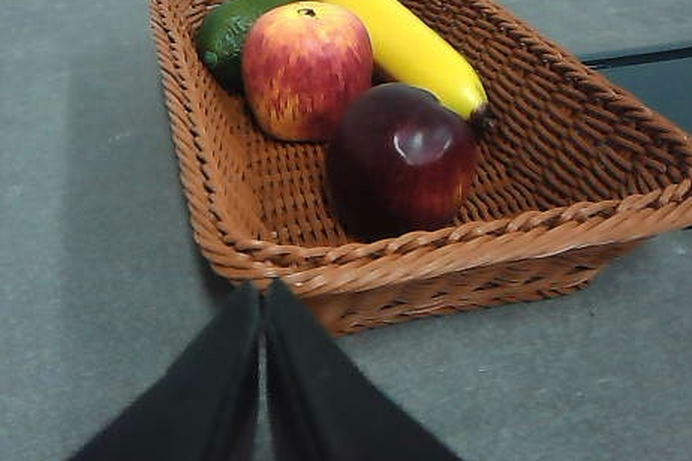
Input: Compare the depth of the wicker basket at (586,174) and the green fruit at (219,39); which is closer to the camera?
Output: the wicker basket
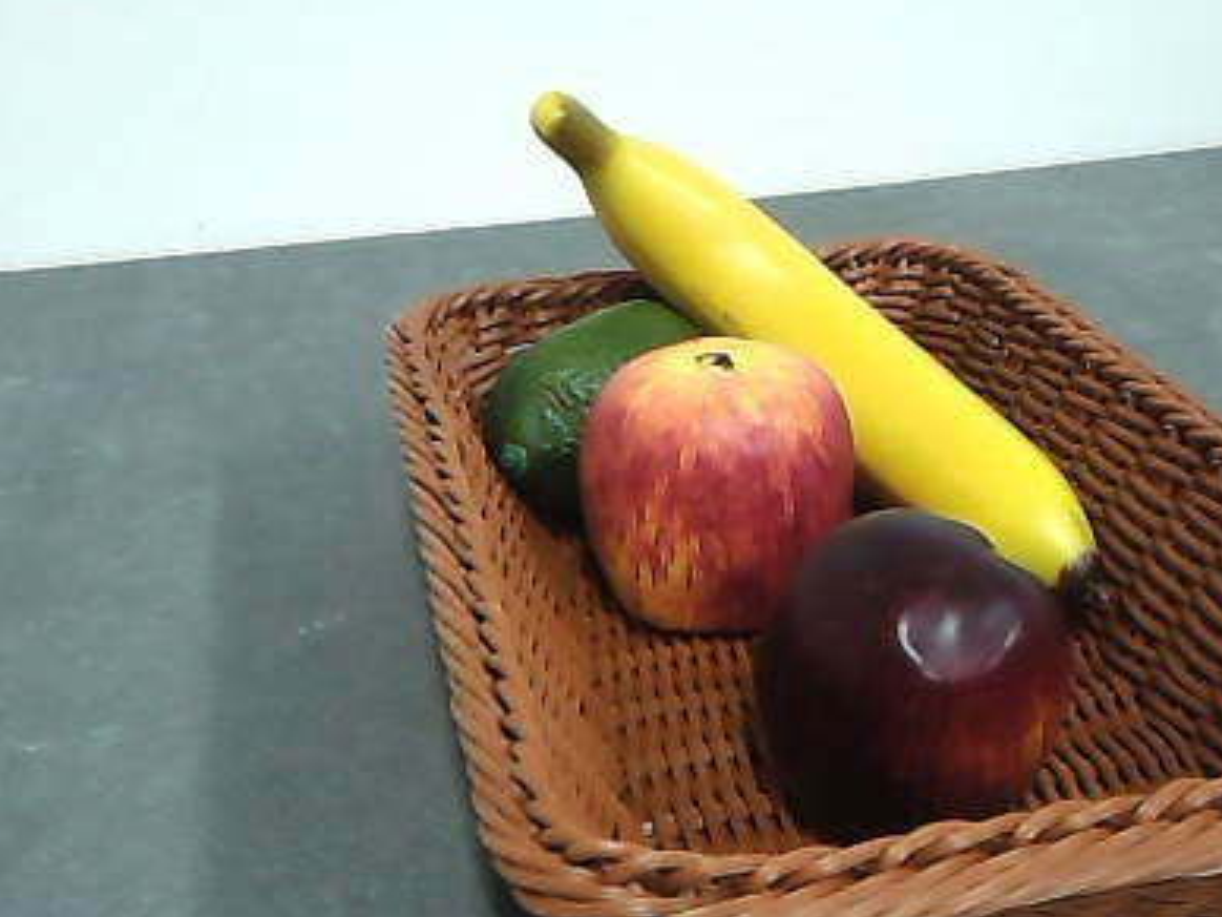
Input: Compare the depth of the apple at (716,445) and the banana at (710,250); which is closer to the camera?
Output: the apple
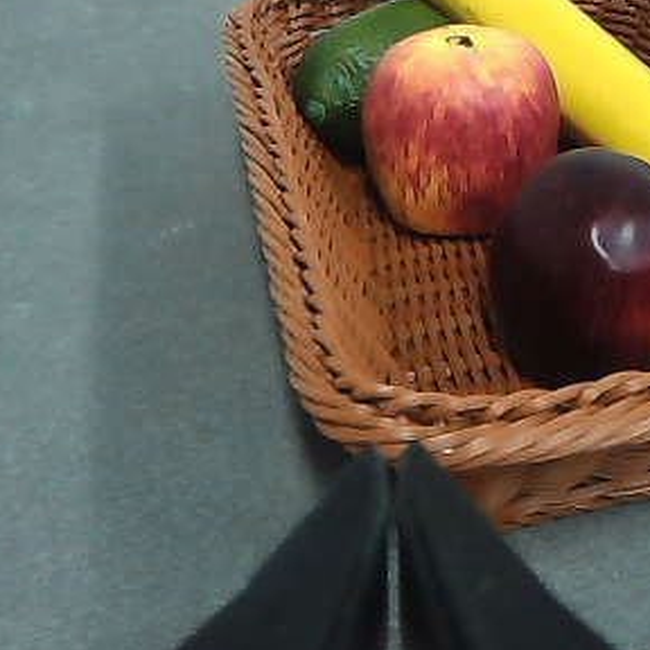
Input: Compare the depth of the green fruit at (328,82) and the apple at (459,104); which is closer to the camera?
Output: the apple
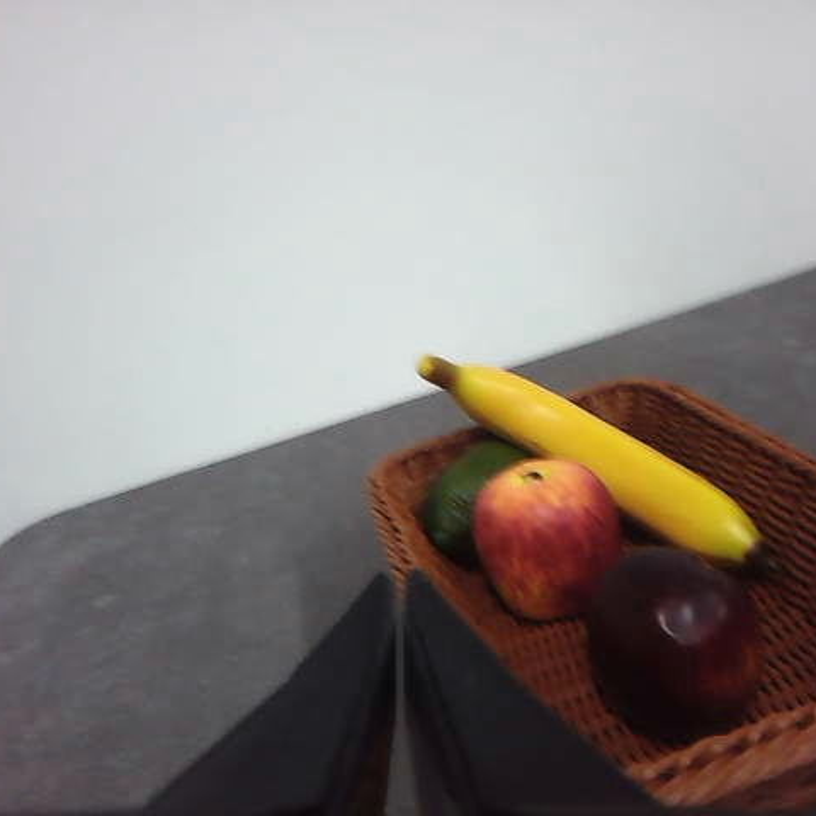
Input: Compare the depth of the green fruit at (449,500) and the apple at (544,526); which is closer to the camera?
Output: the apple
